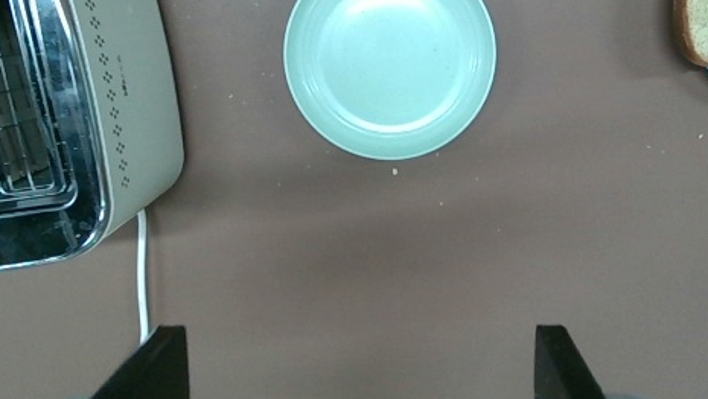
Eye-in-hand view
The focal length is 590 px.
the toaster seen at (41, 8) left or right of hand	Left
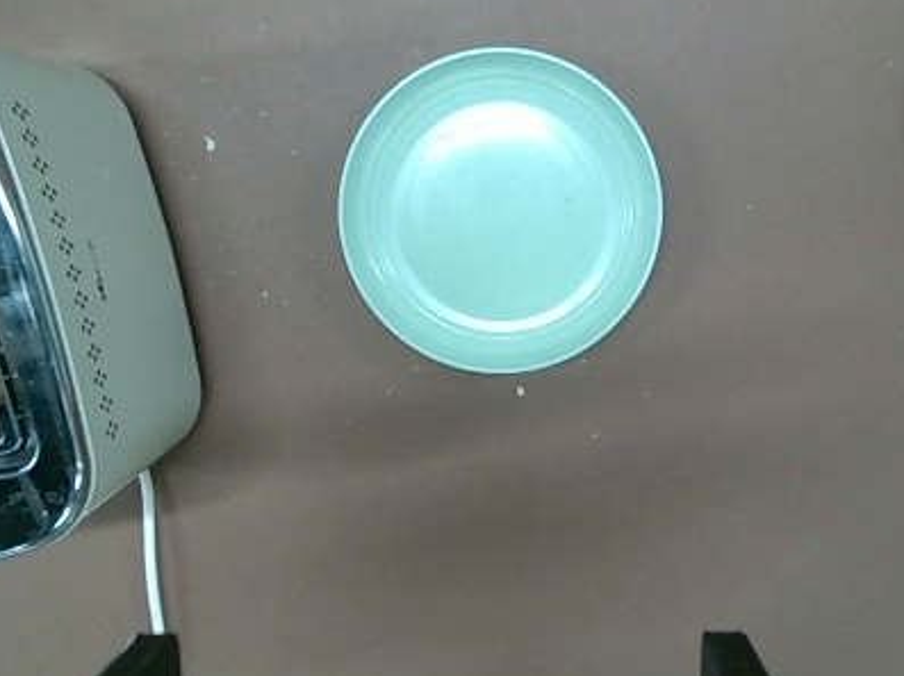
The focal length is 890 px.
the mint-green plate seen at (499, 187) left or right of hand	Right
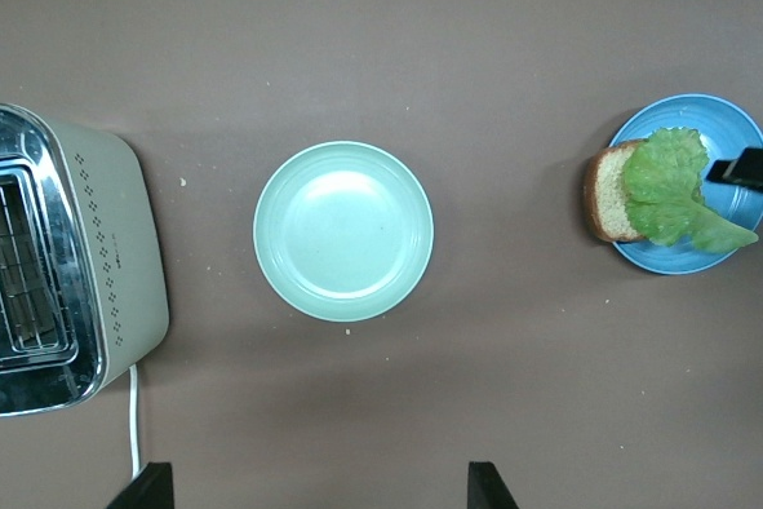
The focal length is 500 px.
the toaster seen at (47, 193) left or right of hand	Left
